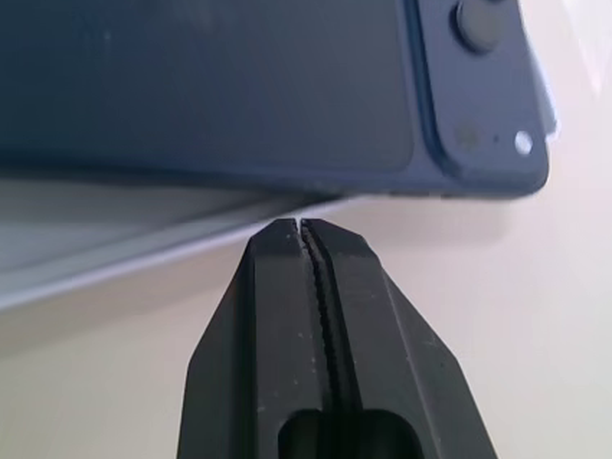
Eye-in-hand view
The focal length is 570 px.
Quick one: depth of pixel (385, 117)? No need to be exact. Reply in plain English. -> The scene depth at pixel (385, 117) is 138mm.
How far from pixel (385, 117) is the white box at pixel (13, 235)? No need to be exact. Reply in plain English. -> The Euclidean distance from the white box at pixel (13, 235) to pixel (385, 117) measures 88mm.
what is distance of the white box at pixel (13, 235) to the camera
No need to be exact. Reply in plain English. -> The distance from the camera to the white box at pixel (13, 235) is 112mm.
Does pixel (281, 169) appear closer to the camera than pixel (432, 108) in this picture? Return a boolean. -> True
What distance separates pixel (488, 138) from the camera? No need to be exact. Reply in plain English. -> The camera sees pixel (488, 138) at a depth of 155mm.
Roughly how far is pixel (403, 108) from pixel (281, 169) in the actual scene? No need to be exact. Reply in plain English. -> The direct distance between pixel (403, 108) and pixel (281, 169) works out to 38mm.
